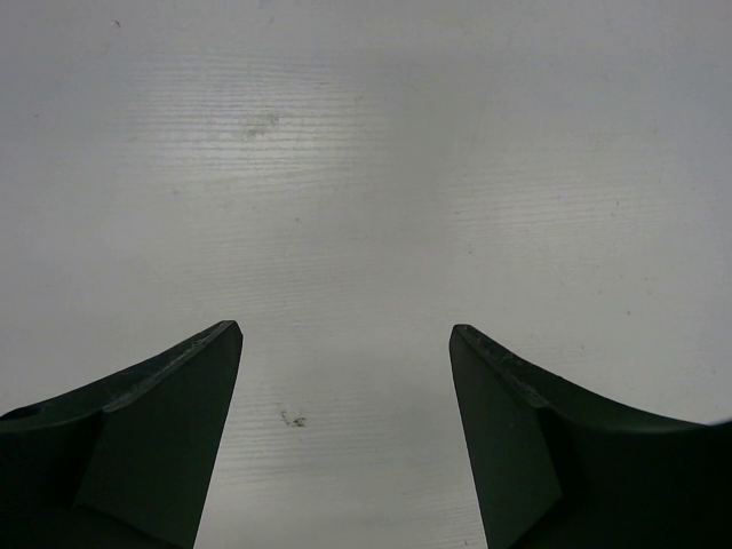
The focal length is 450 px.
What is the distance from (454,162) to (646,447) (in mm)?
254

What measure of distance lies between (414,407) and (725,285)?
229mm

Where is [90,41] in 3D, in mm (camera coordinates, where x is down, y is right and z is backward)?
(-143, -161, -262)

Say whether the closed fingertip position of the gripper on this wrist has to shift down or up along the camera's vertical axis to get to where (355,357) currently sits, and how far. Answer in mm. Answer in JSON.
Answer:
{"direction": "down", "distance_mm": 32}

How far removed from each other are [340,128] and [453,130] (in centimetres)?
7.1

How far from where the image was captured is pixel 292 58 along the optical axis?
0.890ft

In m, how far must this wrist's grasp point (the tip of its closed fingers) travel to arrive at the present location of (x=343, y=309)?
0.136

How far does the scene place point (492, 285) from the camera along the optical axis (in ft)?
0.954

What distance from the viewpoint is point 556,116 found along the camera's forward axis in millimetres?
286

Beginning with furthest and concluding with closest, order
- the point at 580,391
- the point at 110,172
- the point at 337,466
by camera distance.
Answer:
the point at 337,466
the point at 110,172
the point at 580,391

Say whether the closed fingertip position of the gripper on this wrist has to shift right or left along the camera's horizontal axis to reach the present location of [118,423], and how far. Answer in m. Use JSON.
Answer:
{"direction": "left", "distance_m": 0.036}

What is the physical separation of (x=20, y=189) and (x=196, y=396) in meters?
0.240

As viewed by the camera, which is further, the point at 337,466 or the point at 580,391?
the point at 337,466

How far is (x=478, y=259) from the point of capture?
0.289m

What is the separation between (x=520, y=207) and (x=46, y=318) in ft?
1.003

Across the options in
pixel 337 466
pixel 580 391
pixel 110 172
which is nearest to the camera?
pixel 580 391

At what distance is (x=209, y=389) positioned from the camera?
4.76 inches

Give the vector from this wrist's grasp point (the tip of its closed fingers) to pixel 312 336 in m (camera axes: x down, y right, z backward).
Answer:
(0.018, -0.025, -0.135)

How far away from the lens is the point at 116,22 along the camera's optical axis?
0.861 ft

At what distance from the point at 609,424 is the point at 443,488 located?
0.860ft

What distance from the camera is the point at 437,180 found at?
283 mm

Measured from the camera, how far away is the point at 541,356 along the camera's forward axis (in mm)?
297

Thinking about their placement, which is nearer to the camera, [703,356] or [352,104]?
[352,104]

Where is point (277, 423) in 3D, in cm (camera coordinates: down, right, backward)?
(9.1, -5.4, -28.7)

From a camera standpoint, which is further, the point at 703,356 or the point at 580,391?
the point at 703,356

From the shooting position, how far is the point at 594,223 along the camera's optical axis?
0.293 m

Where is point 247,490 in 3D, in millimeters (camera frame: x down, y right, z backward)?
(135, -74, -289)
